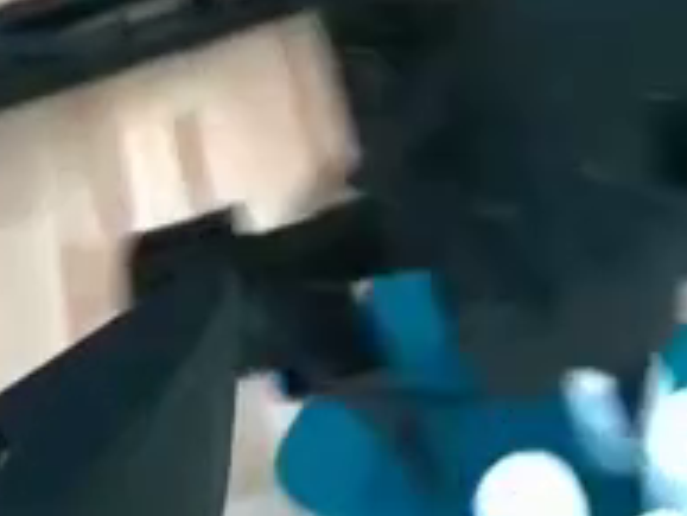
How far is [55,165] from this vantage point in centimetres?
65.5

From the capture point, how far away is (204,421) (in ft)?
0.304

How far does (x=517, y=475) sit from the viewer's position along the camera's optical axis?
1.396 ft

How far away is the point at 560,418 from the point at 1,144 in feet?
1.193

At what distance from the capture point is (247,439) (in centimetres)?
53.7

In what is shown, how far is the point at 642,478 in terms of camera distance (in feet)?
1.499

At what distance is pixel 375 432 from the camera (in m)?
0.501

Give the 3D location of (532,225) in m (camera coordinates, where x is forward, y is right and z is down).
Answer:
(0.221, 0.036, -0.006)

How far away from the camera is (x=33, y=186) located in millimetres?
650

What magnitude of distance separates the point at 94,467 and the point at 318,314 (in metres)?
0.206

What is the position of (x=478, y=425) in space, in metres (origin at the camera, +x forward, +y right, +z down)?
(0.506, 0.059, 0.071)

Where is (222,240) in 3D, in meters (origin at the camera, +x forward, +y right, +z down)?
(0.293, -0.030, -0.005)

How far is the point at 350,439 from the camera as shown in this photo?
48.4 centimetres

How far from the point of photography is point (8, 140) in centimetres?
67.3
